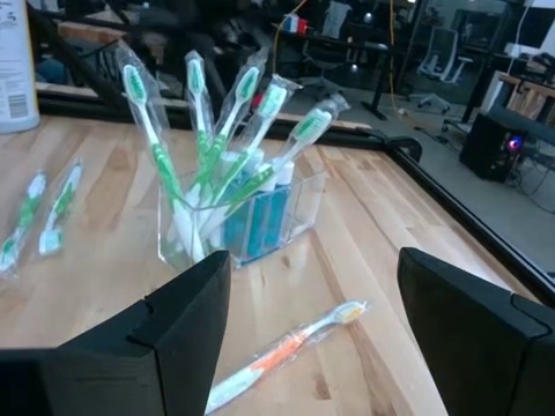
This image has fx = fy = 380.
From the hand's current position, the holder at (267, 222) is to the left.
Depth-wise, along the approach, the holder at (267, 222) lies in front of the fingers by 0.23 m.
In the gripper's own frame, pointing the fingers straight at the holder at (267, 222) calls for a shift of 0.03 m left and 0.09 m down.
